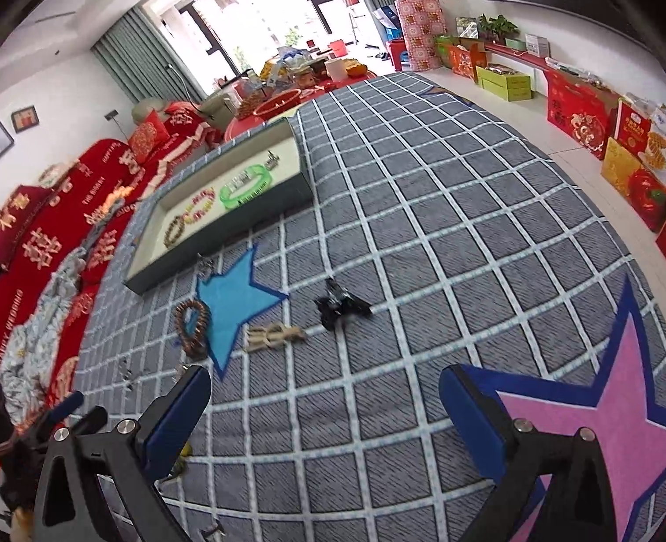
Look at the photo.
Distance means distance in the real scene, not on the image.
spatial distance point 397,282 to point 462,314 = 5.2 cm
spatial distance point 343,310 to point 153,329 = 23.9 cm
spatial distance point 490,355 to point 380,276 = 9.5 cm
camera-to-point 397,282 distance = 18.7 cm
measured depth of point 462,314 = 15.7 cm
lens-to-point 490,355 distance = 13.5 cm
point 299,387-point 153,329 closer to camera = point 299,387
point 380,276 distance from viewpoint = 19.5 cm
